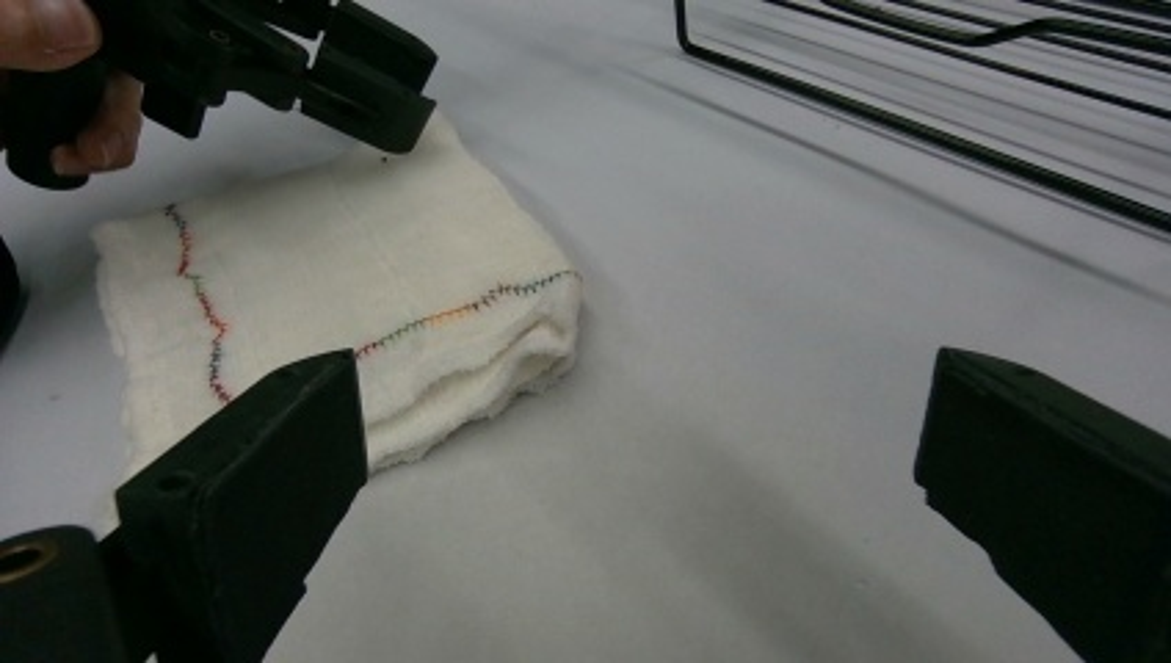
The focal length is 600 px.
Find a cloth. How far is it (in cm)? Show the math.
Pixel: (376, 255)
Edge pixels: (128, 383), (557, 246)
Size in pixels = √((557 - 128)² + (383 - 246)²) = 450 px
Physical size ≈ 15.5 cm
Depth = focal length · physical size / size in pixels = 600 · 15.5 / 450 = 20.7 cm
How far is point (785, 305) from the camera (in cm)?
17.9
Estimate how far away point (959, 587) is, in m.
0.129
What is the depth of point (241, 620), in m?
0.064
